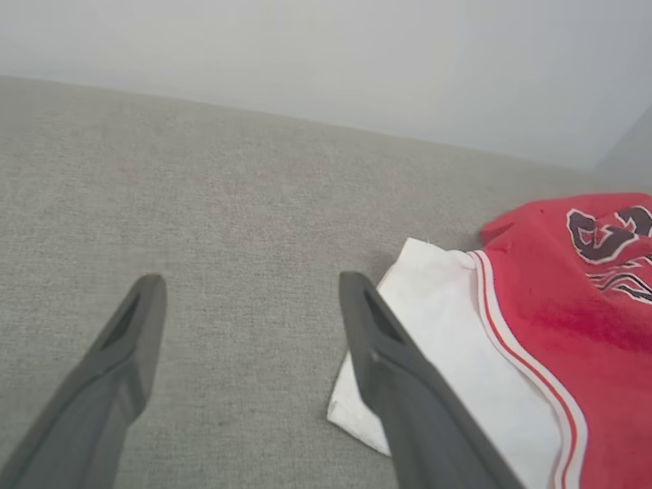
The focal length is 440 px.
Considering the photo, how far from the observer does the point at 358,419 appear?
220 millimetres

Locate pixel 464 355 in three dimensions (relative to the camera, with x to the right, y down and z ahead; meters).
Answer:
(0.079, 0.064, 0.264)

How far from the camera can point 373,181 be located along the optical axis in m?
0.38

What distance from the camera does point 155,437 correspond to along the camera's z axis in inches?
7.40

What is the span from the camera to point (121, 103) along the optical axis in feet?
1.19

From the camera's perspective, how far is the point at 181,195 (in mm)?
294

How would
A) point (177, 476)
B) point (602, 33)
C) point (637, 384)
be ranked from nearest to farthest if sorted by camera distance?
point (177, 476)
point (637, 384)
point (602, 33)

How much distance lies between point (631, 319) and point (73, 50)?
0.58 meters

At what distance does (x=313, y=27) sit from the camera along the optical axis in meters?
0.52

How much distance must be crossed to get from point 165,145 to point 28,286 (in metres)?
0.16

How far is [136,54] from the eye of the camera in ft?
1.60

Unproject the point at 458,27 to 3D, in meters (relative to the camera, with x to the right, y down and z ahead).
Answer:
(0.161, -0.269, 0.558)

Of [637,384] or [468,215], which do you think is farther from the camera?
[468,215]

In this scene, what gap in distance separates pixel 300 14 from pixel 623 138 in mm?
552

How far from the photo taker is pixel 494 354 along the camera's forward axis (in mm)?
268

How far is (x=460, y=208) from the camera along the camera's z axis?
38.8 cm

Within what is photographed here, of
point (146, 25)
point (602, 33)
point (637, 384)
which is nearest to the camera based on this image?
point (637, 384)

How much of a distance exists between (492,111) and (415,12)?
196mm

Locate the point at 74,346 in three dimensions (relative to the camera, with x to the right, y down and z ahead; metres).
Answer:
(-0.125, 0.052, 0.201)

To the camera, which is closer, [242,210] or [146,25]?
[242,210]

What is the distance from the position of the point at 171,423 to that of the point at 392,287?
0.491 feet

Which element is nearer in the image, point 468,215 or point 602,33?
point 468,215

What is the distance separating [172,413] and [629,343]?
272mm
